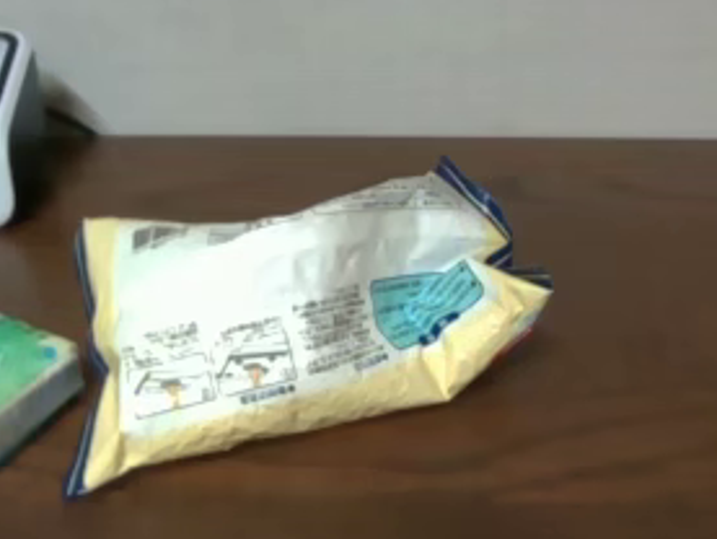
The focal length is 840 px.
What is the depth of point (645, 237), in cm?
47.9
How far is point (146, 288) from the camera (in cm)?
33.5
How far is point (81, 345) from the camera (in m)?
0.40
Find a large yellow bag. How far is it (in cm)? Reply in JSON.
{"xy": [311, 320], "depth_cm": 33.2}
